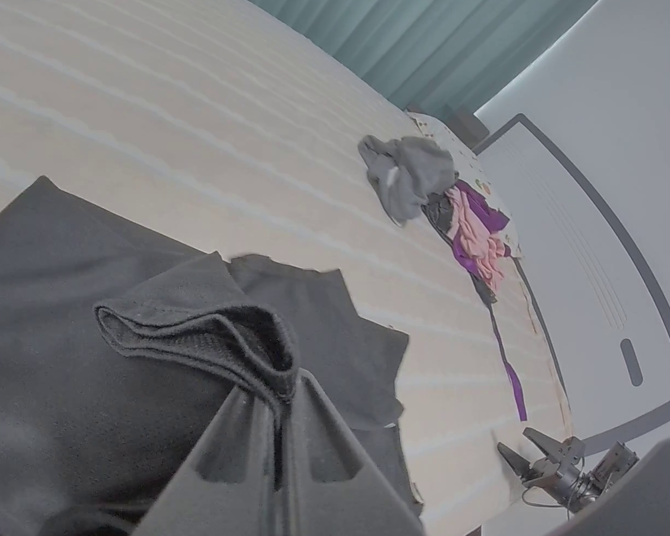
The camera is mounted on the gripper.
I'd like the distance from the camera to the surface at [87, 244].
13.3 centimetres
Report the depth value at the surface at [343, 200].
40.8 centimetres
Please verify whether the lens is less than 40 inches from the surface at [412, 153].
Yes
